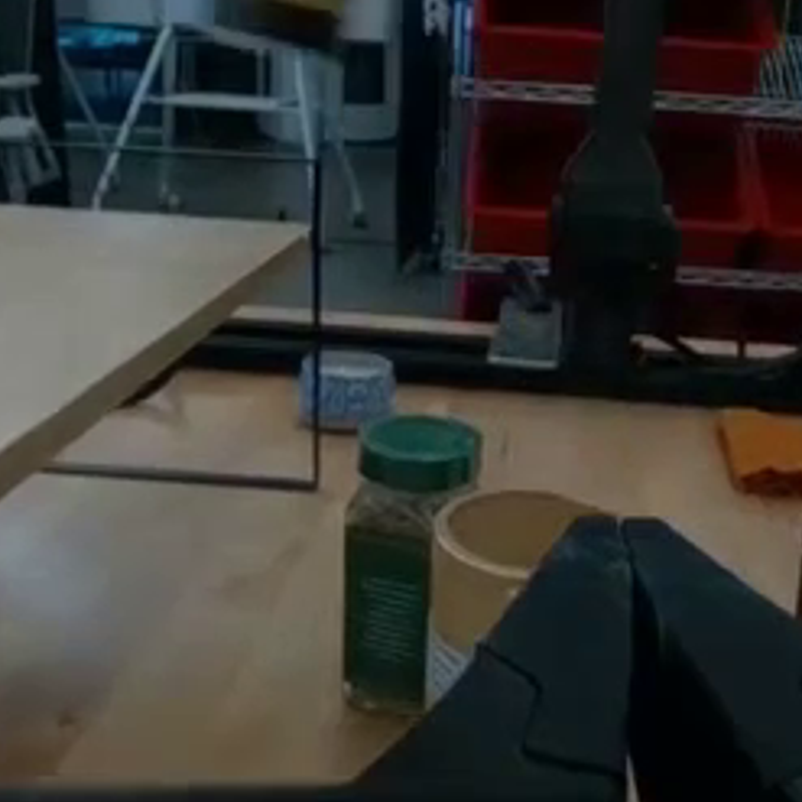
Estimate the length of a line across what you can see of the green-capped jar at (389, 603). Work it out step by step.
Real size ≈ 11.6 cm
Endpoints: (368, 710), (427, 417)
Size in the image = sqrt((427 - 368)^2 + (710 - 417)^2) = 299 px
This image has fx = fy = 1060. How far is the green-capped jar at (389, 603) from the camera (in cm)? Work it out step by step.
Distance from the camera = focal length * real size / size in the image = 1060 * 11.6 / 299 = 41.1 cm
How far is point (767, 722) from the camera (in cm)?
6.5
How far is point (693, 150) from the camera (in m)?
2.194
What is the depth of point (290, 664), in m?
0.434
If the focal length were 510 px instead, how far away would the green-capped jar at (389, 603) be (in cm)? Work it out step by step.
Distance from the camera = focal length * real size / size in the image = 510 * 11.6 / 299 = 19.8 cm
